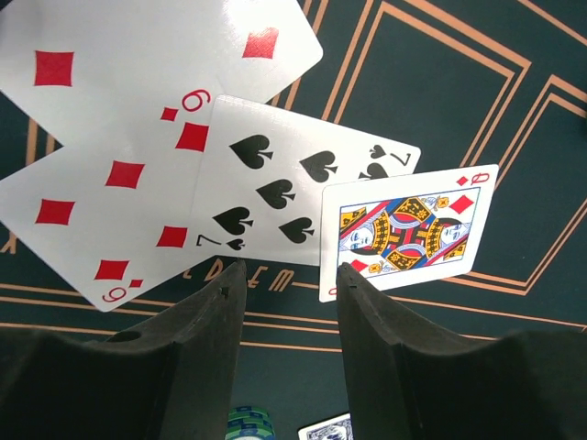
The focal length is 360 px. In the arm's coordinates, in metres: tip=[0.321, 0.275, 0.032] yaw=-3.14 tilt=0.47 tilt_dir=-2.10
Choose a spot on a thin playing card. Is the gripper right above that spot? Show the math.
Thin playing card: at (406, 229)
Spot straight below the gripper: (283, 256)
Error right in the picture ≈ 0.060 m
Error up in the picture ≈ 0.006 m
Picture right, in the arm's axes = (cos(yaw), sin(yaw)) = (cos(-3.14), sin(-3.14)) = (-1.000, -0.002)
Picture up, in the arm's axes = (-sin(yaw), cos(yaw)) = (0.002, -1.000)
Move = error right × picture right + error up × picture up = 0.060 × (-1.000, -0.002) + 0.006 × (0.002, -1.000) = (-0.060, -0.006) m
New position = tip + move = (0.321, 0.275) + (-0.060, -0.006) = (0.261, 0.269) m
Distance to move = √((-0.060)² + (-0.006)²) = 0.060 m
Lined up (within 0.02 m)? 0.060 ≥ 0.02, so no
